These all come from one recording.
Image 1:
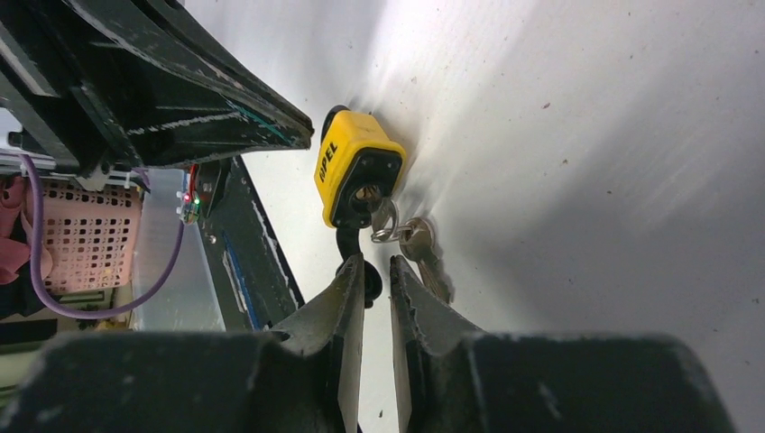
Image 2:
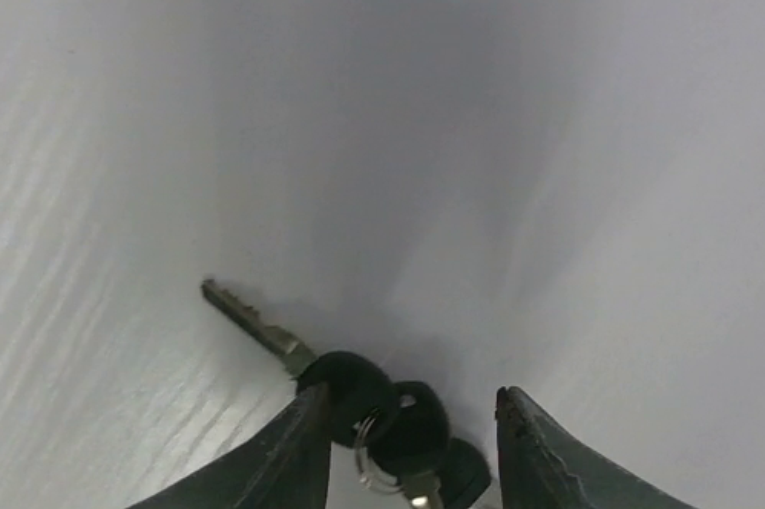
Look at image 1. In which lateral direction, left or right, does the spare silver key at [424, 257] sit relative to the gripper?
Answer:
Right
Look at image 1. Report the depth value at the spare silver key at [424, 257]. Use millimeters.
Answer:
166 mm
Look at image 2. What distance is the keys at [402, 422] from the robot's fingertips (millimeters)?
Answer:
17 mm
